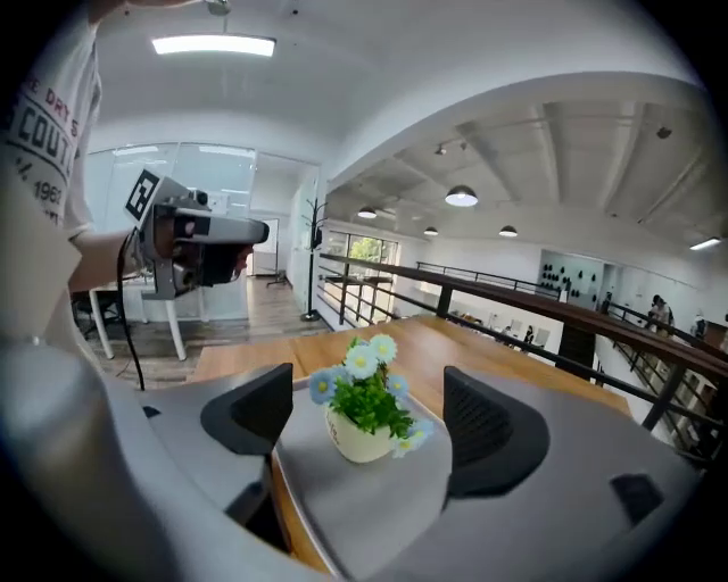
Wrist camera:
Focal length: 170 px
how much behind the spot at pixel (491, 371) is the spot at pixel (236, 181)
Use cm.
133.8 cm
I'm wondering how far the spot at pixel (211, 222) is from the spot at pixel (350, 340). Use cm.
51.8 cm
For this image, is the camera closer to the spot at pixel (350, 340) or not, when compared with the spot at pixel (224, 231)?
No
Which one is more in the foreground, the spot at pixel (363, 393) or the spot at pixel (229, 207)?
The spot at pixel (363, 393)
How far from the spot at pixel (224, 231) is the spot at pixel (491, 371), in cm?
68.4 cm
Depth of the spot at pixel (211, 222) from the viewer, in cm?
13.2 cm
